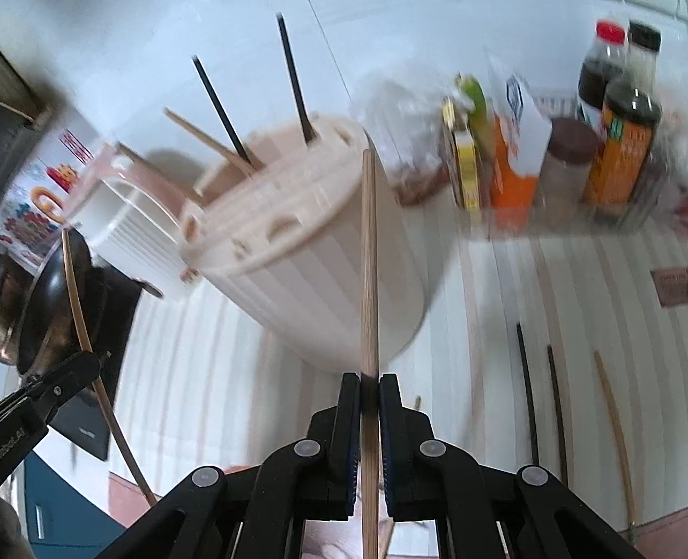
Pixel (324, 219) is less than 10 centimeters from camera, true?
No
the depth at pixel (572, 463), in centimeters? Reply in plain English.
In this image, the depth of pixel (572, 463) is roughly 21.1 centimeters.
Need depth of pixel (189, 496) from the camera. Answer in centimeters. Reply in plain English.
The z-distance from the camera to pixel (189, 496) is 5.5 centimeters.
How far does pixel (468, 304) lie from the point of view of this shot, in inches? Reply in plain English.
The z-distance from the camera to pixel (468, 304) is 12.8 inches.
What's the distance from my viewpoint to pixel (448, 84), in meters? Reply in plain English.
From where the picture was taken, pixel (448, 84) is about 0.258 meters away.
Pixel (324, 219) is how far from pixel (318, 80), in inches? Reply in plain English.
The straight-line distance between pixel (318, 80) and pixel (324, 219) is 11.2 inches.
